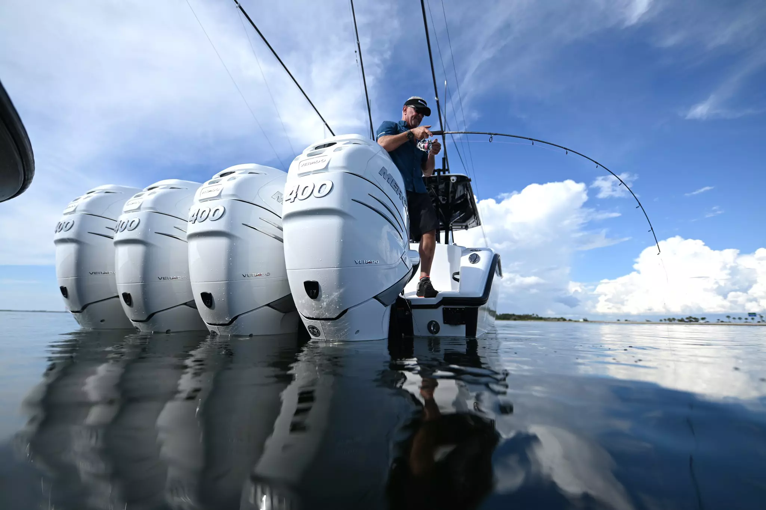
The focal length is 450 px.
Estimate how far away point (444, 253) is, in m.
4.375
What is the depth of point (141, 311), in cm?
379.4
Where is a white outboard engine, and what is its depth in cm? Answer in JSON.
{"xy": [346, 237], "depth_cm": 264.1}
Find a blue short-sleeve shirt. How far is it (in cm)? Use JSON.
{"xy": [406, 156], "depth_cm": 345.8}
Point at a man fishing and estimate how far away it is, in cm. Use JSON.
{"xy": [414, 178], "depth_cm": 355.5}
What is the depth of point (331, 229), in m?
2.652
